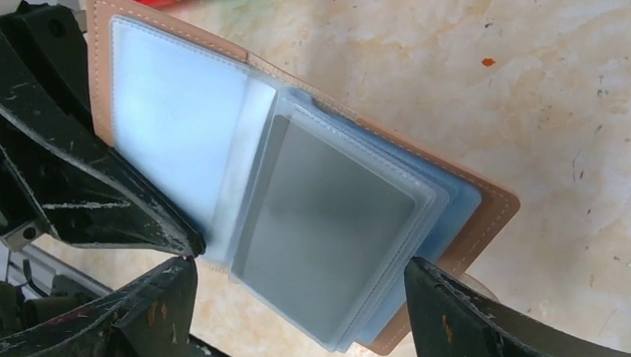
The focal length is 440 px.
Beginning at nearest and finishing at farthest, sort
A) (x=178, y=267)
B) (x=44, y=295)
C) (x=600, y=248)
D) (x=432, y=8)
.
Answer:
(x=178, y=267), (x=600, y=248), (x=432, y=8), (x=44, y=295)

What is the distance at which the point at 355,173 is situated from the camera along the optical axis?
0.14 m

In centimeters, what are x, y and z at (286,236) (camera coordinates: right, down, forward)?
(-1.1, 2.2, 16.3)

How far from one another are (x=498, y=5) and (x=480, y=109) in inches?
2.37

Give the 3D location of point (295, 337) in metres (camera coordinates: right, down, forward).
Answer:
(-0.015, 0.120, 0.320)

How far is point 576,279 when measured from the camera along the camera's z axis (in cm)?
21.4

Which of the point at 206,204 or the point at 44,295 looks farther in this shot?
the point at 44,295

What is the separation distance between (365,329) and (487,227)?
0.06 metres

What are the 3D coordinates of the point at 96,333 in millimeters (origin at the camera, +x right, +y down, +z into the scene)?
(-41, 29, 79)

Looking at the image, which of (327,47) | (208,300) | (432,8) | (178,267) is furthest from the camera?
(208,300)

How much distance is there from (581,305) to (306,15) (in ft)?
0.89

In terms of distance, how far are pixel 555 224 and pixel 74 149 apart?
22.8 centimetres

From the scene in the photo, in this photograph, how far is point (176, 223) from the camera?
0.572ft

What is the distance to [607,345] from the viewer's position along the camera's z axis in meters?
0.20

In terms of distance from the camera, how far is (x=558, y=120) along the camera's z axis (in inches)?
8.98

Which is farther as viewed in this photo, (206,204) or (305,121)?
(206,204)

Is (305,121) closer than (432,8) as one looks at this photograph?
Yes

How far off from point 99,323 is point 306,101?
0.09 metres

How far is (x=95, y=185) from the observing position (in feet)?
0.61

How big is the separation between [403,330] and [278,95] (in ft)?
0.32

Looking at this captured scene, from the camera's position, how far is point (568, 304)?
21.5 cm

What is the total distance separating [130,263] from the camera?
0.47 metres

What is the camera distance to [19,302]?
0.45 metres
